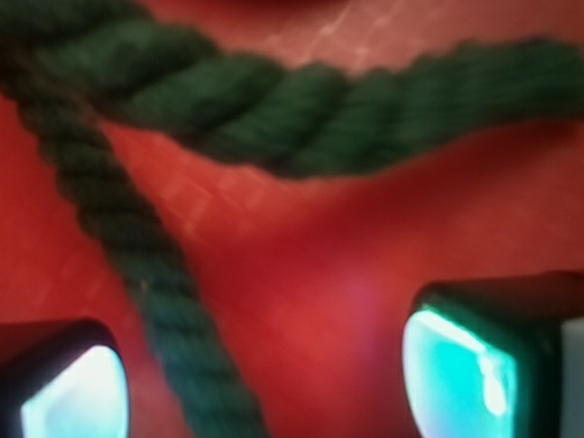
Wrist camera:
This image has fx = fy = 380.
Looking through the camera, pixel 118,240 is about 68 millimetres away.
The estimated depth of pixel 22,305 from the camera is 74 millimetres.
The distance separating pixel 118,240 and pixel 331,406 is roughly 51 millimetres.
